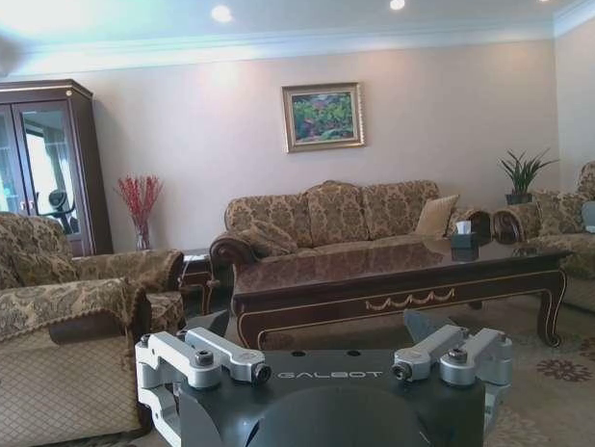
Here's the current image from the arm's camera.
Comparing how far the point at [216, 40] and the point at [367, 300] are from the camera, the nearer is the point at [367, 300].
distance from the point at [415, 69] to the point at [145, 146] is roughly 2.82 m
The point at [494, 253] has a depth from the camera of 1.98 m.
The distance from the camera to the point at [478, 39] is 3.99 m.
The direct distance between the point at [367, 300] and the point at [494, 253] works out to 0.75 m.
